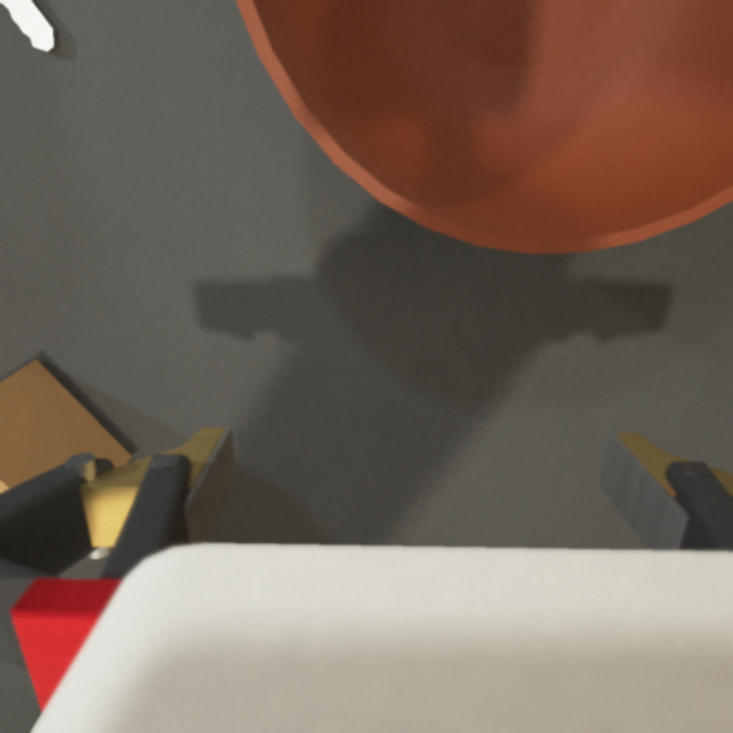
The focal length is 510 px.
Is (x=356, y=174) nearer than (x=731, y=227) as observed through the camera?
Yes

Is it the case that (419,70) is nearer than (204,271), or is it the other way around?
(419,70)

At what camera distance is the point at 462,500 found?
20.9cm

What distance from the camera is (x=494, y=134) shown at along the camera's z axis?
0.14 meters

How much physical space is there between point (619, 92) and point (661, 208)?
0.150 ft

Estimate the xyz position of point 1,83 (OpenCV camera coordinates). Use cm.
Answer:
(-10.6, -8.2, 15.0)

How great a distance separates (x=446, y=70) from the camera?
0.14 metres

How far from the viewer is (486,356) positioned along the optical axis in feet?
0.60

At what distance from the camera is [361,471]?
8.01 inches

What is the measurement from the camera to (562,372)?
0.611 ft

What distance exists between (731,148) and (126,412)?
0.661ft

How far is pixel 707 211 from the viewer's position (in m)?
0.11

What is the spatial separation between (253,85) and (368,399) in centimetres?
10.8

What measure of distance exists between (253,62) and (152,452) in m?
0.14

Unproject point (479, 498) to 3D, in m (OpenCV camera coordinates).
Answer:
(0.046, 0.053, 0.209)

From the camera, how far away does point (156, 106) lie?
0.499 ft

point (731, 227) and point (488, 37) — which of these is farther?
point (731, 227)
